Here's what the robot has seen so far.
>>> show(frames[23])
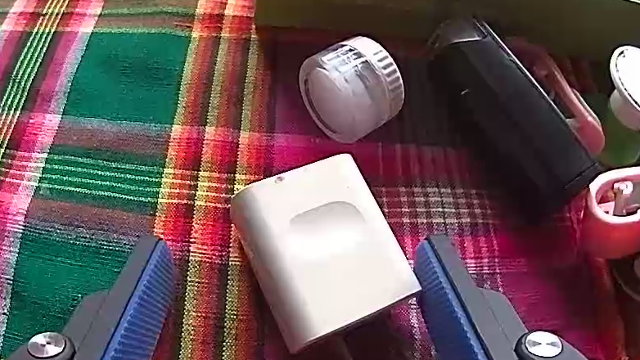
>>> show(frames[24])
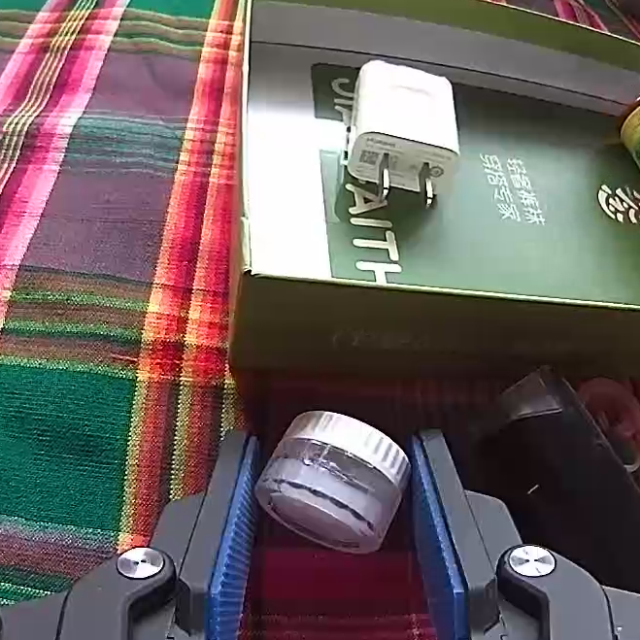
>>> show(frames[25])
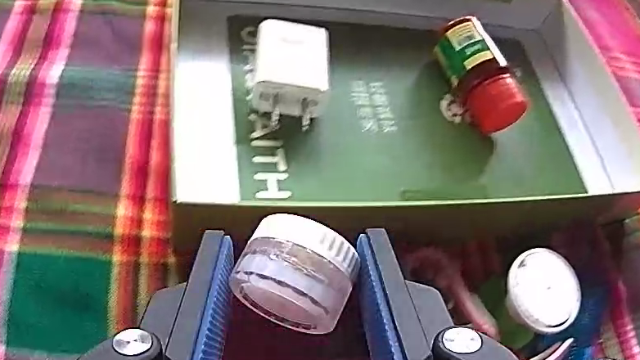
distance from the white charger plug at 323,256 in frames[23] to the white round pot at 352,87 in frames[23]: 2in
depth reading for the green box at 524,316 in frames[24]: 5in
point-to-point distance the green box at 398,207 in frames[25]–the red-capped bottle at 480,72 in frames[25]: 4in
